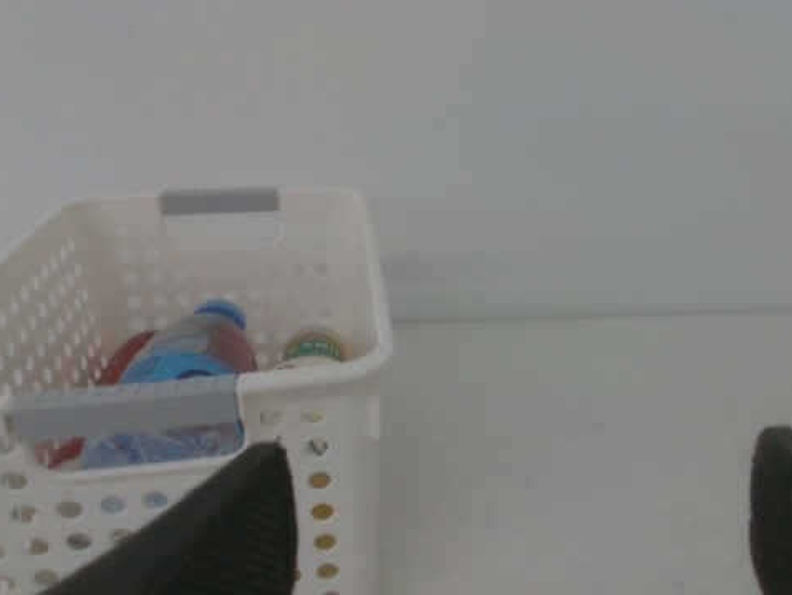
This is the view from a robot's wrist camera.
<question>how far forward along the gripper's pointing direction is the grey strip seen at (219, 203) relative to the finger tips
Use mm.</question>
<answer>About 382 mm</answer>
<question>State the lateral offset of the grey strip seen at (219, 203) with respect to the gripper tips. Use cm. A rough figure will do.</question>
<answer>Left by 18 cm</answer>
